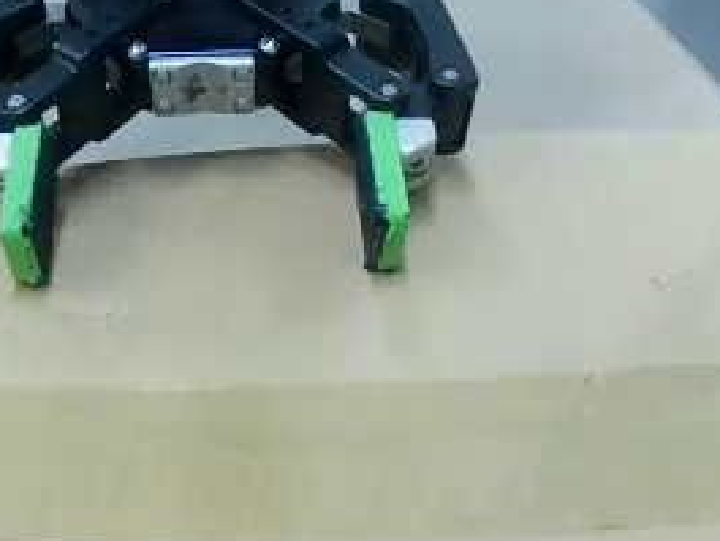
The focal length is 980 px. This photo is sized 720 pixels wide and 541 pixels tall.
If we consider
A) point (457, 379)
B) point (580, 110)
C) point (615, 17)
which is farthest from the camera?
point (615, 17)

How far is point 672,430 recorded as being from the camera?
0.626ft

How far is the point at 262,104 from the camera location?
0.945ft

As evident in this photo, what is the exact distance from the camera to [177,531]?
0.16 meters

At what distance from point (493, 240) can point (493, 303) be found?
0.03m

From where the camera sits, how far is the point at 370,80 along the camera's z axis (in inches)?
10.42

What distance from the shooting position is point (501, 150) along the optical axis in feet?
1.01

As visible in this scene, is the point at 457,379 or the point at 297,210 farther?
the point at 297,210

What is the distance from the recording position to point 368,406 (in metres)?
0.21

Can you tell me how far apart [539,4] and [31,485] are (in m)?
0.61

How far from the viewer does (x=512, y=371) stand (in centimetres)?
21.6

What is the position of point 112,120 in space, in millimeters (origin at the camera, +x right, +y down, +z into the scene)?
(-72, -46, 285)

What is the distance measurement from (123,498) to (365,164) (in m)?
0.12

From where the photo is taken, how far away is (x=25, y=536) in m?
0.16

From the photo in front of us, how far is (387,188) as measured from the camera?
243 mm

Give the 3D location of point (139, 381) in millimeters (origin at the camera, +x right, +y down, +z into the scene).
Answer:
(-49, 25, 217)

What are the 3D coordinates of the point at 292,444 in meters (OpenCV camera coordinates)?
(-0.014, 0.036, 0.202)

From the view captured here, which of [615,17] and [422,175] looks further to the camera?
[615,17]

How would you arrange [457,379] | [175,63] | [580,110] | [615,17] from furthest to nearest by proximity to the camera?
[615,17] > [580,110] > [175,63] > [457,379]

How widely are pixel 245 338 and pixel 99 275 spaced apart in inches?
1.87
